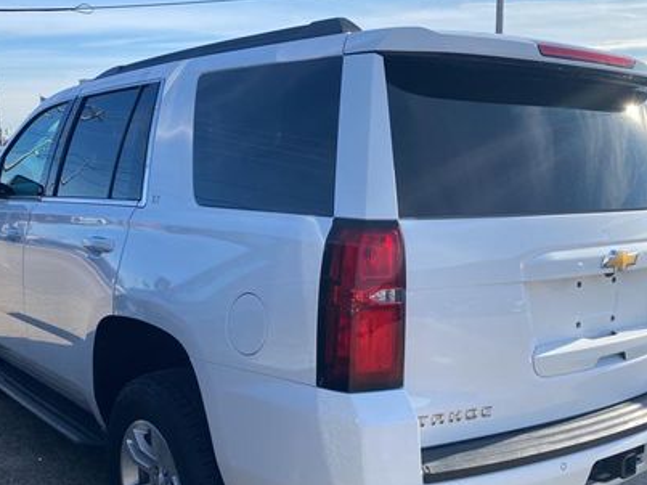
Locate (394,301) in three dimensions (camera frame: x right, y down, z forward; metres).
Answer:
(0.20, 0.16, 2.29)

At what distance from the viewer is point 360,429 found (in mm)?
2208

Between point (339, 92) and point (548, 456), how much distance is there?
1264 mm

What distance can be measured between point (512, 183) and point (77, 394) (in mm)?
2263

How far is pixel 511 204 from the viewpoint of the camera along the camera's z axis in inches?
101

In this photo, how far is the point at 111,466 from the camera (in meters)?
3.27

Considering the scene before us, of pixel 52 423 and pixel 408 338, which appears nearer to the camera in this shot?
pixel 408 338

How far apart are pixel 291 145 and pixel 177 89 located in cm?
80

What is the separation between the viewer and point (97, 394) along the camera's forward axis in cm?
351

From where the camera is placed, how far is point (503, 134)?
2659 millimetres

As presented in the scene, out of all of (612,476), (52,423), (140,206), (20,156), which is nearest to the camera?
(612,476)

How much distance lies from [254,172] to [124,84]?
3.93 ft

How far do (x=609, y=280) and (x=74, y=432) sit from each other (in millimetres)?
2333

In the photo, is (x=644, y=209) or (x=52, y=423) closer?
(x=644, y=209)

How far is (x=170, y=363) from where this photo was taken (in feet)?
10.5

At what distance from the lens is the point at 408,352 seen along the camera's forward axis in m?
2.31

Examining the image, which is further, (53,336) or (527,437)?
(53,336)

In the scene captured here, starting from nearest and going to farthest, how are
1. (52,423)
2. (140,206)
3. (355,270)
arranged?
(355,270), (140,206), (52,423)

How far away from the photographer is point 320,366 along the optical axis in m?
2.30

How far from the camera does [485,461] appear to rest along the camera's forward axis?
2.35 m

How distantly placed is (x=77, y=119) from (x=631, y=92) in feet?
8.17

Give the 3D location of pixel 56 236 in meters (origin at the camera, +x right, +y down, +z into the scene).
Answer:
(-1.19, -0.02, 3.75)

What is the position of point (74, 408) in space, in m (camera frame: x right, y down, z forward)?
(-1.19, 0.79, 3.95)
